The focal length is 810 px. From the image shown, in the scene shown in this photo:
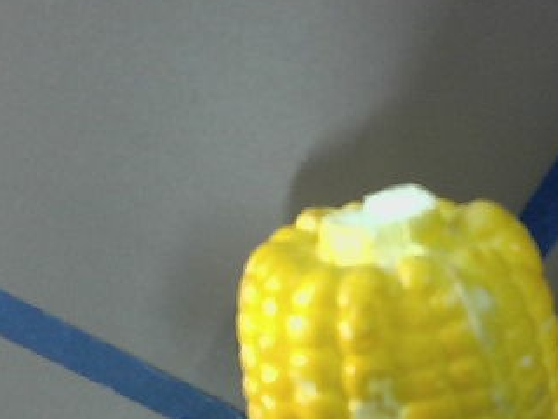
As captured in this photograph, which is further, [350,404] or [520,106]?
[520,106]

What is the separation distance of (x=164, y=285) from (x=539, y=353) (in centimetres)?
8.6

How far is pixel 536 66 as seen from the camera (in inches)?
6.06

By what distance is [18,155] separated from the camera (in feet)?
0.558

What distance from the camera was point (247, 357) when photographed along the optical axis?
0.123 metres

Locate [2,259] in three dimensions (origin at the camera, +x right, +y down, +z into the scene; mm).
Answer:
(-58, 11, 176)

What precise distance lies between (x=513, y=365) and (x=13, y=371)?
11.8cm

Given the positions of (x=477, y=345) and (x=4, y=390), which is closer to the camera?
(x=477, y=345)

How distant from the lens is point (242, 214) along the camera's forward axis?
0.168 metres

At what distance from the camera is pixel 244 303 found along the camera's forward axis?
0.408 feet

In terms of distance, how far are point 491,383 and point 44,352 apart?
0.355 feet

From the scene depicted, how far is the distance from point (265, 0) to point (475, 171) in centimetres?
5.2

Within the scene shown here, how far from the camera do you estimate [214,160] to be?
16.6 centimetres

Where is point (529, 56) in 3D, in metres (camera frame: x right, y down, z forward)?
(0.048, -0.029, 0.154)

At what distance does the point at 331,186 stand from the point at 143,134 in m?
0.039

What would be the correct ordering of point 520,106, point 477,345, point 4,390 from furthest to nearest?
point 4,390, point 520,106, point 477,345

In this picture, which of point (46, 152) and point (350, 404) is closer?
point (350, 404)

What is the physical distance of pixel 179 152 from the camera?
16.6cm

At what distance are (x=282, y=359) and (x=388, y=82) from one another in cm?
6.7

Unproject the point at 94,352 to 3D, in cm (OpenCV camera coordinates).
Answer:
(-4.0, 3.1, 18.0)

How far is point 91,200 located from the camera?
17.1 cm

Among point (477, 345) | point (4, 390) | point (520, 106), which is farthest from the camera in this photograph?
point (4, 390)

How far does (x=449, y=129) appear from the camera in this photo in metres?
0.159
